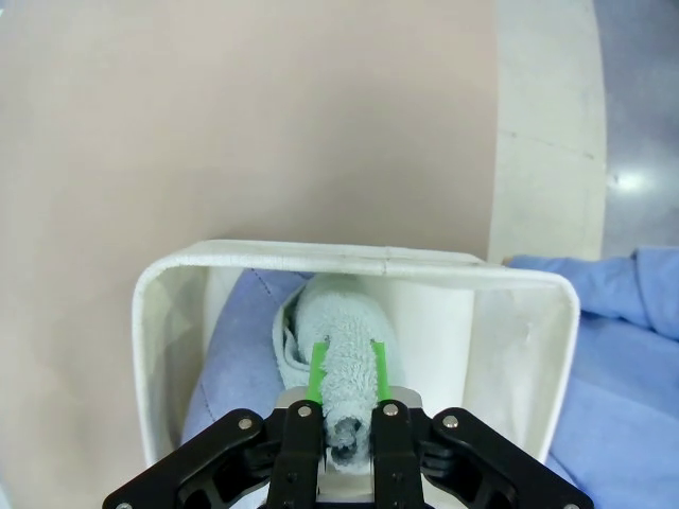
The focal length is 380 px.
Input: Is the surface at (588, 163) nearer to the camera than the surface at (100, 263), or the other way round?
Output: the surface at (100, 263)
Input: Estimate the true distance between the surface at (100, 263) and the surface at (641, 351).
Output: around 0.55 m
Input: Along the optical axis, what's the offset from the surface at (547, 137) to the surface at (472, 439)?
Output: around -1.19 m
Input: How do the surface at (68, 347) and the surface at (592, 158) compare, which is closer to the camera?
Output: the surface at (68, 347)
